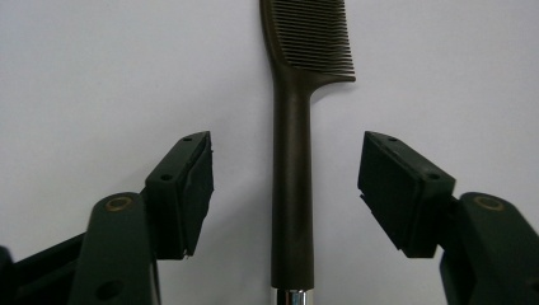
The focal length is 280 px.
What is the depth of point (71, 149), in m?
0.14
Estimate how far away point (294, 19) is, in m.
0.16
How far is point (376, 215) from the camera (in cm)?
9.6
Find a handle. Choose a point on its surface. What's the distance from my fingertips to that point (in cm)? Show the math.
Where the fingertips would meet: at (294, 157), depth: about 11.2 cm
Handle: at (293, 263), depth: about 11.6 cm
Ahead = object depth - fingertip depth = 11.6 - 11.2 = 0.4 cm
Right of the fingertips: about 0.0 cm
Down from the fingertips: about 4.5 cm
Total distance = sqrt(ahead^2 + right^2 + down^2) = sqrt(0.4^2 + 0.0^2 + 4.5^2) = 4.5 cm
